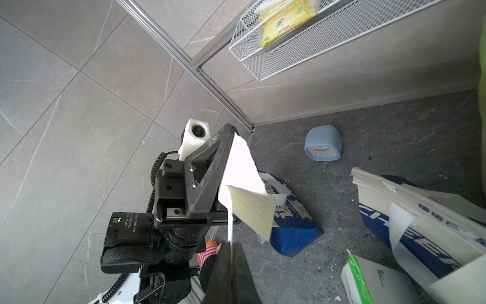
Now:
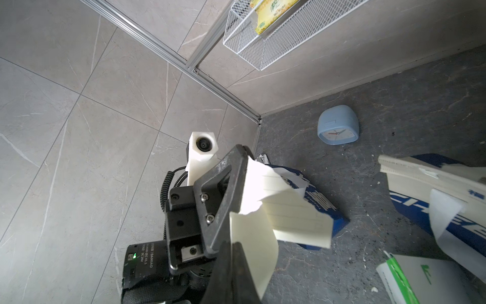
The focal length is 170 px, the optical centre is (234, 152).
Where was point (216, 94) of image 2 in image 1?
[214, 96]
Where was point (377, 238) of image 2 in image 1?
[346, 251]
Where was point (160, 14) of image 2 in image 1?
[172, 11]
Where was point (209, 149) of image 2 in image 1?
[203, 136]
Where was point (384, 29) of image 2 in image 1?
[372, 65]
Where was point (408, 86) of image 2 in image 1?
[387, 118]
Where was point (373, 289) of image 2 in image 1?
[336, 298]
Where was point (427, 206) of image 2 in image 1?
[387, 219]
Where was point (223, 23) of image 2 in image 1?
[231, 31]
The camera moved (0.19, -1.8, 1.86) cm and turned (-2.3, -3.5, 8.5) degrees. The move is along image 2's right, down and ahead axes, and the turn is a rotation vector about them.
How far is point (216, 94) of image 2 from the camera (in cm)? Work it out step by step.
Match in image 1: (214, 96)
Lens distortion: small
Without the rotation = (214, 96) rotated by (2.3, 3.5, -8.5) degrees = (216, 92)
Shift in y = 92 - 94 = -2 px, too small to triangulate
Estimated depth ≈ 81.0 cm
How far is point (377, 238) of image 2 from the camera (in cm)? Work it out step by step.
Match in image 1: (346, 251)
Lens distortion: small, but non-square pixels can throw off triangulation
Estimated depth ≈ 37.8 cm
